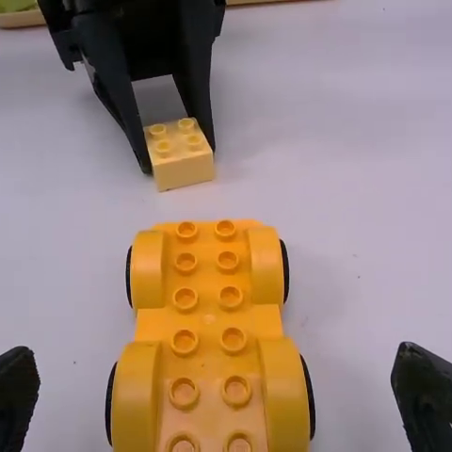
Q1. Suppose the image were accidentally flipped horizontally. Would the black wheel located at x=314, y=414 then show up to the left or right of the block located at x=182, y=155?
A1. left

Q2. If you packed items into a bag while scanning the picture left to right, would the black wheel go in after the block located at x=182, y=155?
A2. yes

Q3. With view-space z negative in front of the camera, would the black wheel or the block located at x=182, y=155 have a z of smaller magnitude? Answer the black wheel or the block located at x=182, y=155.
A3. the black wheel

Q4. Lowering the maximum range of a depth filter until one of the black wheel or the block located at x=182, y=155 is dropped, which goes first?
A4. the block

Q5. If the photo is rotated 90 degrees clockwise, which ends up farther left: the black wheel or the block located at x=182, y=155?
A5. the black wheel

